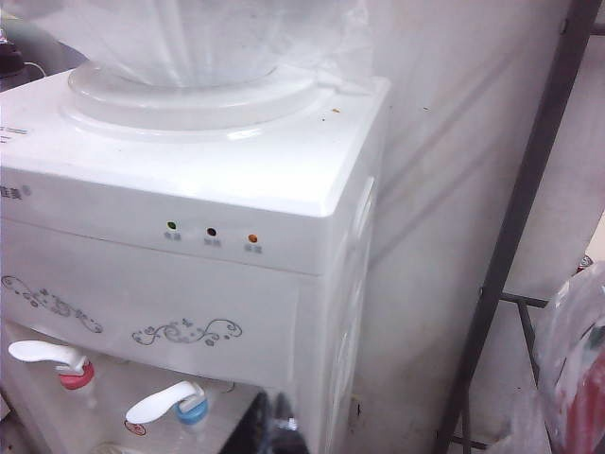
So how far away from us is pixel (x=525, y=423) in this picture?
424 millimeters
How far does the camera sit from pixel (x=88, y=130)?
287 millimeters
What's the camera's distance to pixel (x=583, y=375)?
350 millimeters
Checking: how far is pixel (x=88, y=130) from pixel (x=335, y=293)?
195 millimeters
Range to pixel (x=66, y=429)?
451 millimeters
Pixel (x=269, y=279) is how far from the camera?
246 millimeters
